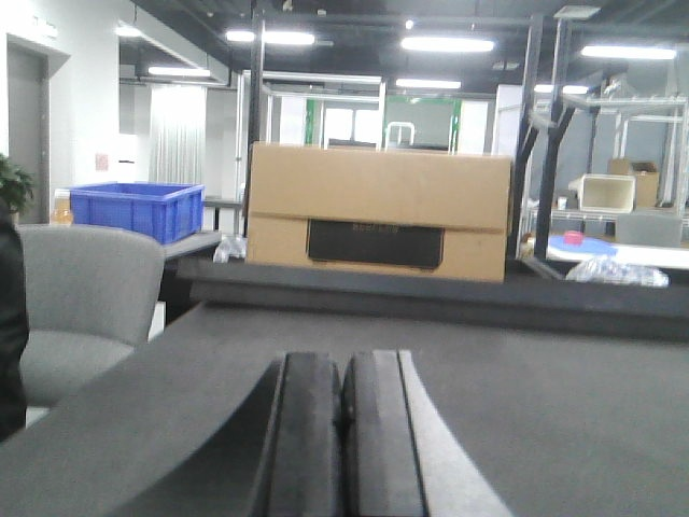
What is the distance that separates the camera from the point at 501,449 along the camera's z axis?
50.9cm

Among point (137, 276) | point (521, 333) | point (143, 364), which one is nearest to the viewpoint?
point (143, 364)

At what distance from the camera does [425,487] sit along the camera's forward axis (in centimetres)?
7.2

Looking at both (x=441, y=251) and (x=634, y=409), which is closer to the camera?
(x=634, y=409)

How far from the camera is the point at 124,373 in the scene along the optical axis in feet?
2.085

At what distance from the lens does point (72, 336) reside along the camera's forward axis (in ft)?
3.831

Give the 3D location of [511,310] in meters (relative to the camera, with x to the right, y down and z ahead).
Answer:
(0.310, 0.131, 0.923)

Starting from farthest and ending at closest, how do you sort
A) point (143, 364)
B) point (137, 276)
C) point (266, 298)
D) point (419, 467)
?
point (137, 276) → point (266, 298) → point (143, 364) → point (419, 467)

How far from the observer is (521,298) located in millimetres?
913

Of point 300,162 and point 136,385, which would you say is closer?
point 136,385

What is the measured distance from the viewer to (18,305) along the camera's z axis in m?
0.699

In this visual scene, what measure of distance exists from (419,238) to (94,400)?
57.4cm

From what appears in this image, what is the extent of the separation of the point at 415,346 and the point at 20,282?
54.8 cm

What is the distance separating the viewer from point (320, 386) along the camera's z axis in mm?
94

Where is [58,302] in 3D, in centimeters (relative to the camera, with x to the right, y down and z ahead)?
(-60.2, 14.7, 117.8)

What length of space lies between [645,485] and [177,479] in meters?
0.519

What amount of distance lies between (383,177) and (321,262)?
18.3 cm

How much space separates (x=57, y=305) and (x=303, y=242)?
2.054 ft

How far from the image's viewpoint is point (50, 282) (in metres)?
1.180

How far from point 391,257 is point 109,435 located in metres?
0.561

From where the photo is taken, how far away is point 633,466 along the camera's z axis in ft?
1.610

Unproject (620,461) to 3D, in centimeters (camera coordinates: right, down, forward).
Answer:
(26.9, 21.2, 50.1)

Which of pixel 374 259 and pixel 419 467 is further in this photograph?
pixel 374 259
